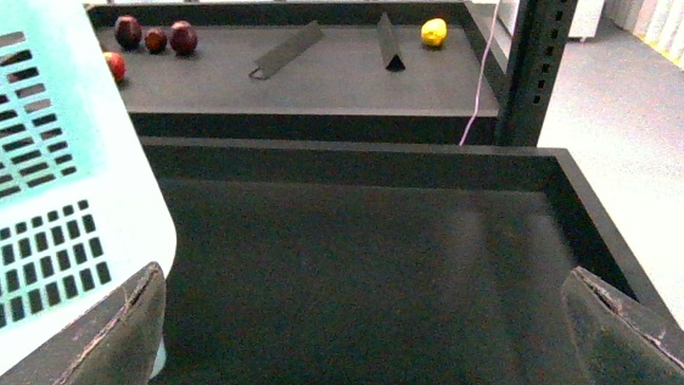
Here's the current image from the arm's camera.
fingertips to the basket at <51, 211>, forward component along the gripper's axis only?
29.0 centimeters.
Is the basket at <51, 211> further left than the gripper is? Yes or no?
Yes.
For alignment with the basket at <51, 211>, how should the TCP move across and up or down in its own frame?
Left: 26.0 centimeters and down: 18.2 centimeters.
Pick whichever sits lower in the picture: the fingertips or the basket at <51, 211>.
The fingertips.
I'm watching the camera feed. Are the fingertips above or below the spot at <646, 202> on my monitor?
Below.
